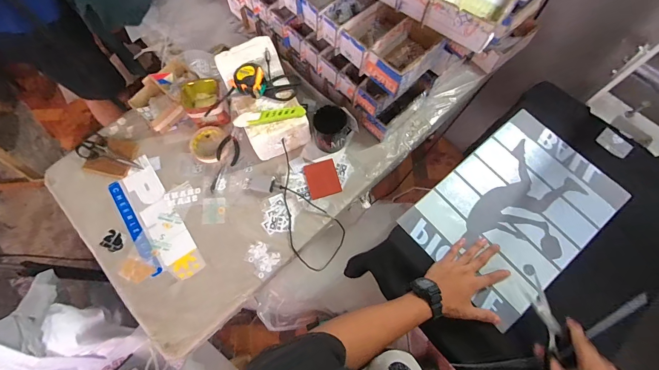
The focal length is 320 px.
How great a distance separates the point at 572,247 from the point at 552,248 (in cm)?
3.8

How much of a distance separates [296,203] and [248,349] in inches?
36.47

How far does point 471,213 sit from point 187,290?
0.633 m

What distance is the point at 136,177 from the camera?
81.1cm

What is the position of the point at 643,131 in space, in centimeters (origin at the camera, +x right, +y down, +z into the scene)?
(79.8, -13.7, 81.5)

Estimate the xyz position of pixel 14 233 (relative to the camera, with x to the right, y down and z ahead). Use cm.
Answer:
(-150.0, 23.0, 152.8)

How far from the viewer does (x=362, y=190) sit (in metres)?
0.790

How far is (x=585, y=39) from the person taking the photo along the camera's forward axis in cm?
91.4

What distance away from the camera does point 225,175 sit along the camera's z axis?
31.83 inches

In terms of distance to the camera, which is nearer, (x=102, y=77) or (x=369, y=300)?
(x=369, y=300)

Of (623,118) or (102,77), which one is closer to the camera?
(623,118)

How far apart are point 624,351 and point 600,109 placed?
57.9 centimetres

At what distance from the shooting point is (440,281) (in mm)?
551

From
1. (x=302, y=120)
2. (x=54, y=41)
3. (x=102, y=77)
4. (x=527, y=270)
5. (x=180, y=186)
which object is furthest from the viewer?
(x=102, y=77)

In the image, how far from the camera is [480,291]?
58.3cm

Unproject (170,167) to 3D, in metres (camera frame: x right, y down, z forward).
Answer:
(-0.411, -0.044, 0.827)

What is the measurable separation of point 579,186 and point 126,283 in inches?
38.76

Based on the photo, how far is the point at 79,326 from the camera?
0.789m

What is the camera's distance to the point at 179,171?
0.821m

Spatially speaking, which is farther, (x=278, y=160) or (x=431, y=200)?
(x=278, y=160)

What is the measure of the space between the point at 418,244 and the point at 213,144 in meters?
0.571

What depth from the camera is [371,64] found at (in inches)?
26.21

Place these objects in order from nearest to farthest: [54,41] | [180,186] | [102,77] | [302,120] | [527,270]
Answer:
[527,270]
[302,120]
[180,186]
[54,41]
[102,77]
